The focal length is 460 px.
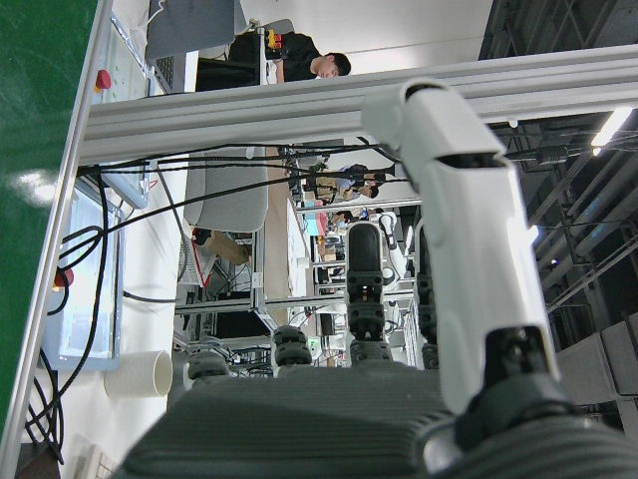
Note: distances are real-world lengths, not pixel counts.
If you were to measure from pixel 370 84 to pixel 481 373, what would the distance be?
430mm

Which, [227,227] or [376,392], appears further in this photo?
[227,227]

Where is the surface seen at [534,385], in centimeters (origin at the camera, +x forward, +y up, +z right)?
(9.5, -2.9, 4.4)

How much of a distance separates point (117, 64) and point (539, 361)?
899 millimetres

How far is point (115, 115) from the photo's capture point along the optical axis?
50.5 cm

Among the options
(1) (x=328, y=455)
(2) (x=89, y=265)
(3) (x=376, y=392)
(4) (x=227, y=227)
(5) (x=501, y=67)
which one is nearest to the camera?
(1) (x=328, y=455)

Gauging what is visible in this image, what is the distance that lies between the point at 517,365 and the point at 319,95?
1.421ft

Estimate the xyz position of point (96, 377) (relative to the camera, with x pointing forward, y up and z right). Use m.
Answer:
(0.818, -0.239, -0.397)

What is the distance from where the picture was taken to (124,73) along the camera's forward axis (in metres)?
0.85

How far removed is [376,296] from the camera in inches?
9.58

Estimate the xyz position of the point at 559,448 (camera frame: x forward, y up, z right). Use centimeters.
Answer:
(8.5, -3.8, 4.4)

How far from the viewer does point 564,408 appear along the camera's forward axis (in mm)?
93

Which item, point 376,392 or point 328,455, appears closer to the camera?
point 328,455

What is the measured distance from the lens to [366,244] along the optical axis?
256mm

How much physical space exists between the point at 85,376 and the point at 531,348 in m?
0.84

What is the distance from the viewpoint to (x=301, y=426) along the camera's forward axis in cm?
10.5

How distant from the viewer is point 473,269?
0.340 ft

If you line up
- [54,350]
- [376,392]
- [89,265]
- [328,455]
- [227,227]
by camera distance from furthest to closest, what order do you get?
1. [227,227]
2. [89,265]
3. [54,350]
4. [376,392]
5. [328,455]

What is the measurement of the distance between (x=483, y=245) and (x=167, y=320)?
44.63 inches

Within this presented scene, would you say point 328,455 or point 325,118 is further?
point 325,118

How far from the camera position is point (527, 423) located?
9.1 centimetres

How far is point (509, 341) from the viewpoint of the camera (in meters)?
0.10

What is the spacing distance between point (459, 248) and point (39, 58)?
307mm
